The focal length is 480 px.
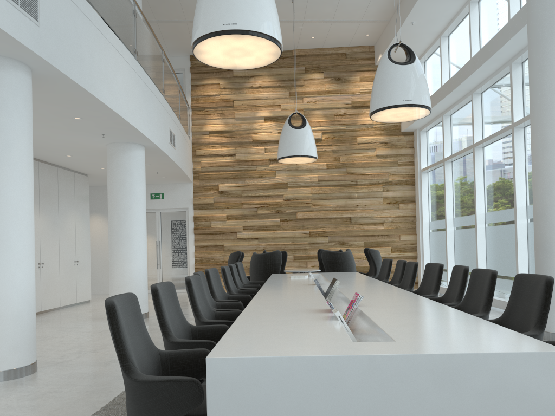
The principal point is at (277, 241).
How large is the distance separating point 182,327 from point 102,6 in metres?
4.92

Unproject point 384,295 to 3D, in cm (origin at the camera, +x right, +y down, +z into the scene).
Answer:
(97, 49, 437)

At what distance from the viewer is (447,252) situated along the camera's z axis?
1121 centimetres

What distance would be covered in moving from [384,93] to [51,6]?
4.21 m

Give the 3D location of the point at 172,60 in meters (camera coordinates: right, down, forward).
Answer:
(-2.97, -5.13, 13.62)

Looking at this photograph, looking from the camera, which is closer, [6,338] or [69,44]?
[6,338]

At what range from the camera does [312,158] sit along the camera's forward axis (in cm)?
1029

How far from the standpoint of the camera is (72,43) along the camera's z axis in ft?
17.4

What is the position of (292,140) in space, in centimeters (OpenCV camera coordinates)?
(31, -211, 1007)

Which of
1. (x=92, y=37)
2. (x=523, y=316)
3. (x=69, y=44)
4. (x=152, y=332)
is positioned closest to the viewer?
(x=523, y=316)

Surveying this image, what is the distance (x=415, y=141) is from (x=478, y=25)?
3.71m

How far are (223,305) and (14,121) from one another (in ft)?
9.01

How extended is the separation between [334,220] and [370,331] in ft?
34.6

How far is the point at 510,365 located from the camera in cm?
198

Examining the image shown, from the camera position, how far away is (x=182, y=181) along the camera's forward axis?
13.3 metres

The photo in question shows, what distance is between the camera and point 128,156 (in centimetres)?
836

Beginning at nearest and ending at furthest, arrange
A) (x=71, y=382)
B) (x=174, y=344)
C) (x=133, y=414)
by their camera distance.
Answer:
(x=133, y=414)
(x=174, y=344)
(x=71, y=382)

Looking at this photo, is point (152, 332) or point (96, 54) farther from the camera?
point (152, 332)

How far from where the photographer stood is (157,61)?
9.13m

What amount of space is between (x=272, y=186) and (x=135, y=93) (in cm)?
631

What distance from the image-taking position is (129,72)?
7.18 m

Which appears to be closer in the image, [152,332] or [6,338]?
[6,338]

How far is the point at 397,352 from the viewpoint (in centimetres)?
202
